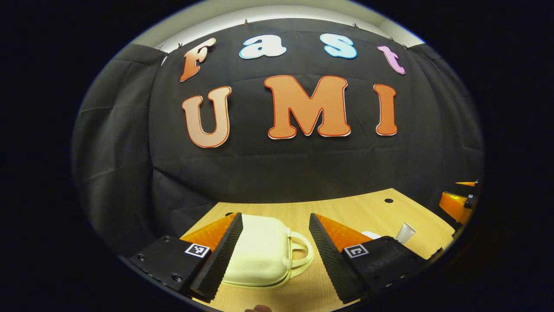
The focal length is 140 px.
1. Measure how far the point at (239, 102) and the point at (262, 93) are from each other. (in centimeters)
11.3
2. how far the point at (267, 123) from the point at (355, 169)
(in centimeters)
49.5
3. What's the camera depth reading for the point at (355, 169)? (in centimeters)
60.9
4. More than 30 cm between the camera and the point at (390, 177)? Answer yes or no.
yes
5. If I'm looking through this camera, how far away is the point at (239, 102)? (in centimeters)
57.0
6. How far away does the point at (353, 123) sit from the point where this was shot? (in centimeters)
54.7
